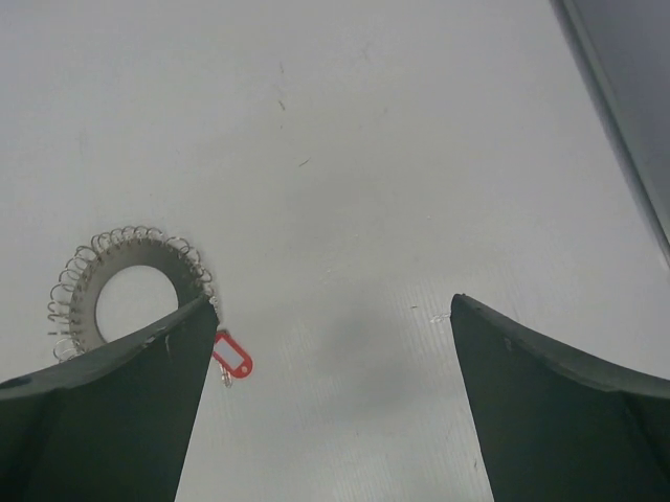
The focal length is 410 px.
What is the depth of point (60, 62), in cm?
45.5
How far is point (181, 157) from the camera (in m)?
0.419
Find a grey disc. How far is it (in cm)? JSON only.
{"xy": [159, 255], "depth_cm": 40.1}
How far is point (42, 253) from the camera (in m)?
0.413
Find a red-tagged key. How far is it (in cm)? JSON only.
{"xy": [228, 352], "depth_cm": 37.6}
